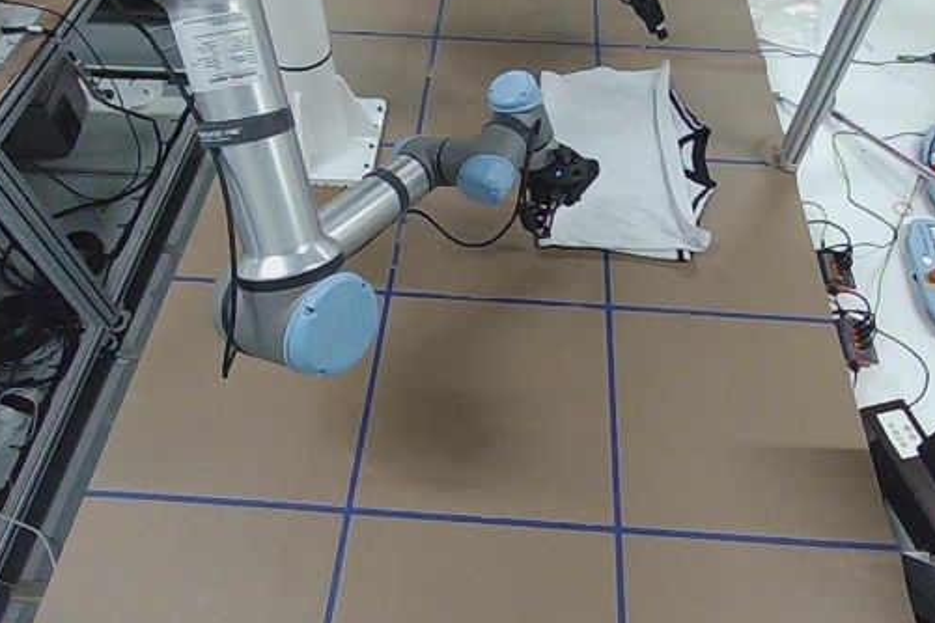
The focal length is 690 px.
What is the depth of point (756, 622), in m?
0.935
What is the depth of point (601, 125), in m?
1.516
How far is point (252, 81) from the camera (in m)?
0.640
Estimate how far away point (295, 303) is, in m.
0.708
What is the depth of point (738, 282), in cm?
127.1
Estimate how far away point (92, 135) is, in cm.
257.7
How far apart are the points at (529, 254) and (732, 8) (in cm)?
101.5
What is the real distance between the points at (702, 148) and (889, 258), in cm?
44.9
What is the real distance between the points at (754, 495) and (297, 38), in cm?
107.8
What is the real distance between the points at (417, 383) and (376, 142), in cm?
58.2
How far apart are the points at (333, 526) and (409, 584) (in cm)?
14.2
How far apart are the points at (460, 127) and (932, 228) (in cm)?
102.4
